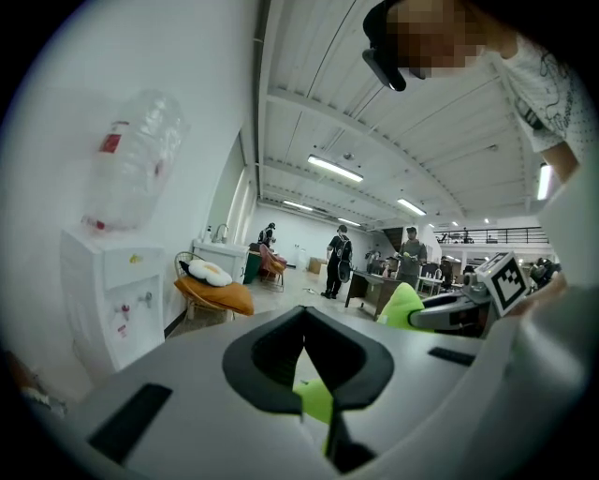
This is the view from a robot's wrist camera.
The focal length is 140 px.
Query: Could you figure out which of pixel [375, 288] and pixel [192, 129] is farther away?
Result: pixel [375, 288]
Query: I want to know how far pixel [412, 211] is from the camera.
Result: approx. 4.04m
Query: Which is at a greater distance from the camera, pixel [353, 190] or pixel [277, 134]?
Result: pixel [353, 190]
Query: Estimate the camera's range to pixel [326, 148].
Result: approx. 2.44m
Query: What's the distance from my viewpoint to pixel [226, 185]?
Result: approx. 2.13m
